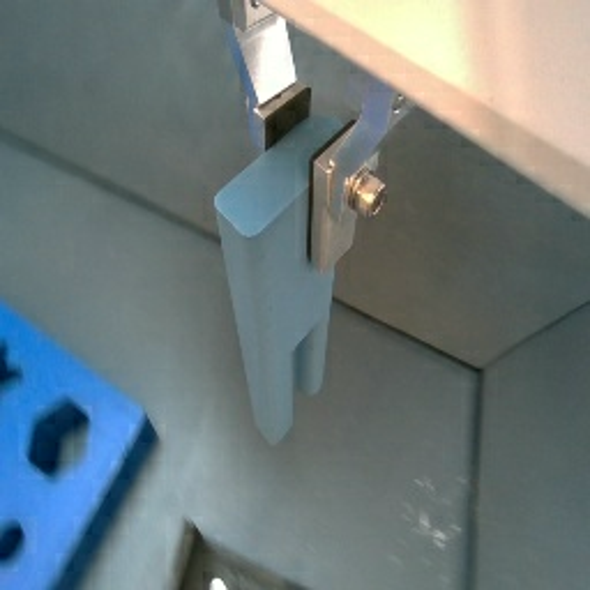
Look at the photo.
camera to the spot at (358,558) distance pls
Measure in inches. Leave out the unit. 11.8
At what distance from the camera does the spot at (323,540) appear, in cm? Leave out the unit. 30.2
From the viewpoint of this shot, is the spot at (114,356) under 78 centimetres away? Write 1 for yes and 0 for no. 1
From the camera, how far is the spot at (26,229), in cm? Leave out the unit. 38.5
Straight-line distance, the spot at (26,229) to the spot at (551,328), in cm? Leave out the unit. 55.1
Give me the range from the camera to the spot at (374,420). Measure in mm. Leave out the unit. 348
